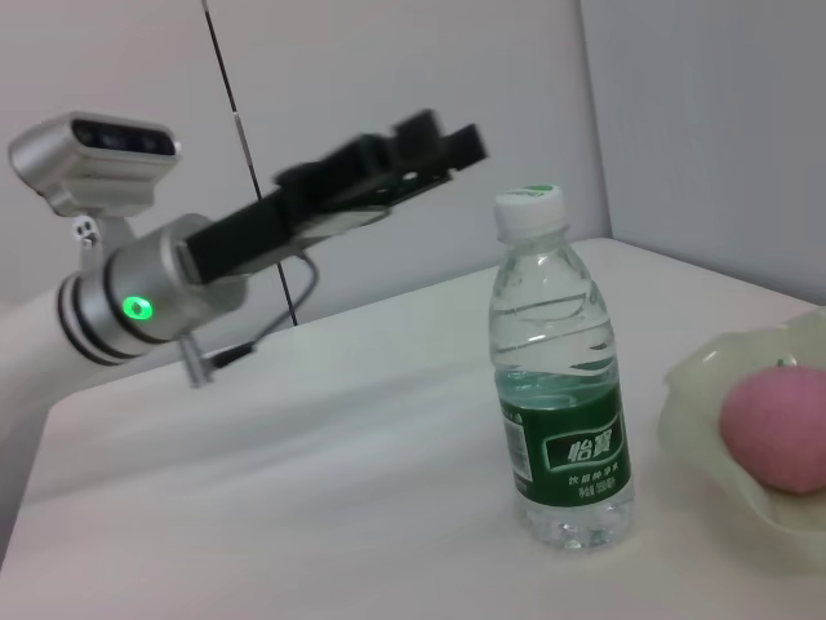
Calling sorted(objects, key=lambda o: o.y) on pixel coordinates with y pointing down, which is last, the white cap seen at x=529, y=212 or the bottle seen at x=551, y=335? the bottle
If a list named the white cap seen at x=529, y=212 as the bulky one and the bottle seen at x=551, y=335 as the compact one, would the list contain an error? yes
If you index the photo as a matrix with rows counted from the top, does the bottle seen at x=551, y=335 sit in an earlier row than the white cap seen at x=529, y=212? no
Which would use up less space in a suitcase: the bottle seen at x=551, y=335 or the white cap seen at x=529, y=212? the white cap
